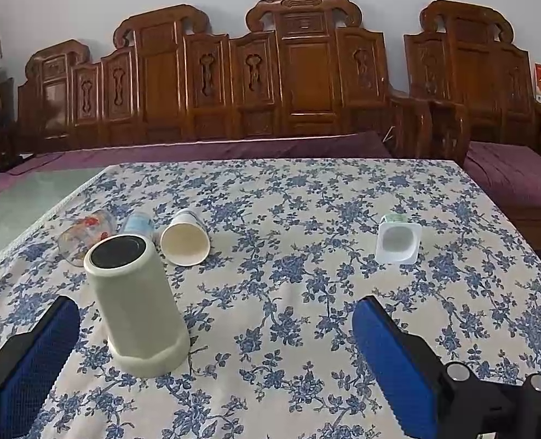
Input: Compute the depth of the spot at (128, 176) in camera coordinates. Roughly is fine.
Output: Approximately 0.8 m.
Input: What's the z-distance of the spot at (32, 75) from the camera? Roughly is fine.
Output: It's roughly 1.5 m from the lens.
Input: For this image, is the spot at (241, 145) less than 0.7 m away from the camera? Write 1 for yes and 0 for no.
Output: 0
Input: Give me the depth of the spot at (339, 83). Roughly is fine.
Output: Depth: 1.4 m.
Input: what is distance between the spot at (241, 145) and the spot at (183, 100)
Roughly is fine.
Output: It comes to 0.4 m.
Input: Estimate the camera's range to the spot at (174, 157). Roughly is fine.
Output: Roughly 1.3 m.
